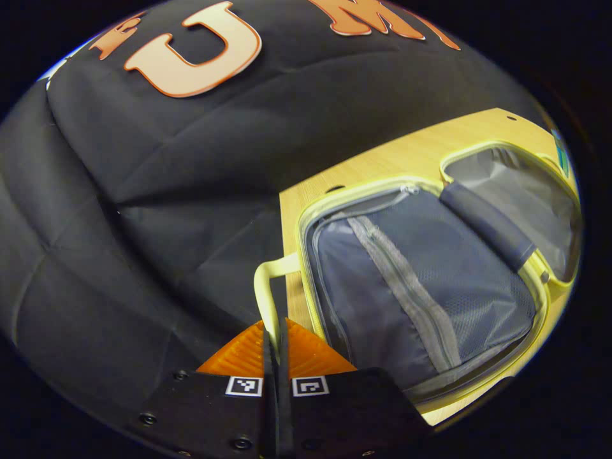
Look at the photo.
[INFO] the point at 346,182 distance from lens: 19.9 inches
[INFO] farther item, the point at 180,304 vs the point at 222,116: the point at 180,304
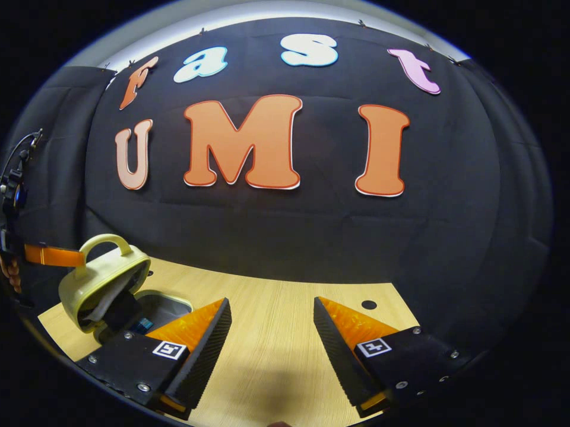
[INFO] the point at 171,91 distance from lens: 18.5 inches
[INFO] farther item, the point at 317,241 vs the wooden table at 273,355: the point at 317,241
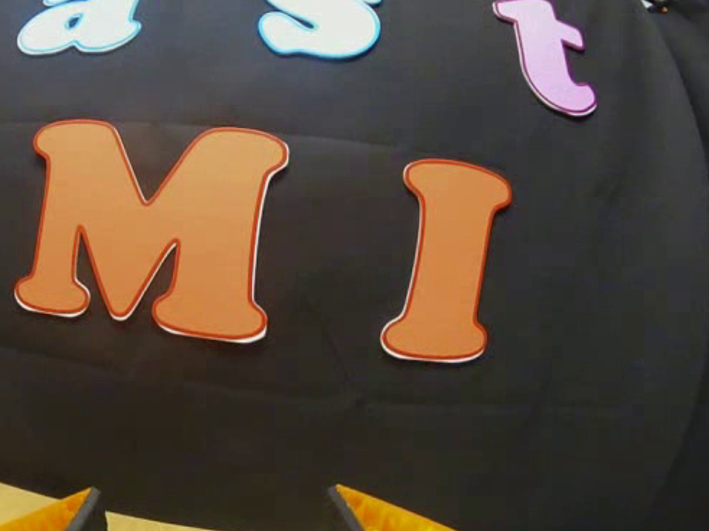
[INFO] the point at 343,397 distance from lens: 23.5 inches
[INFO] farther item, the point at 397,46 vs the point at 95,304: the point at 397,46
